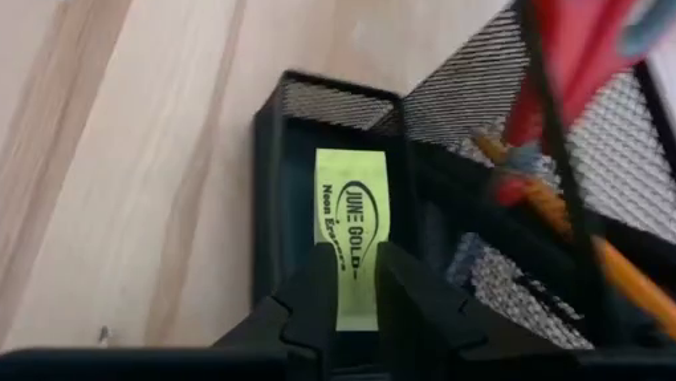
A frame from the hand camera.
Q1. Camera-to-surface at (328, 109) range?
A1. 7.3 inches

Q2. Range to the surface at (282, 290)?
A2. 3.0 inches

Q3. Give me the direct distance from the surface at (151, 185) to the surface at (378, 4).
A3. 6.6 inches

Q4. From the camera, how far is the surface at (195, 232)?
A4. 6.1 inches

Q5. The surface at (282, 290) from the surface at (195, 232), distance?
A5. 3.5 inches

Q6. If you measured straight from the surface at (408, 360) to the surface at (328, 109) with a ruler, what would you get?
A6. 5.0 inches

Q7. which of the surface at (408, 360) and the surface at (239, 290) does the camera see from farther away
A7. the surface at (239, 290)

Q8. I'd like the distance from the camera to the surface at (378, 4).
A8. 9.8 inches

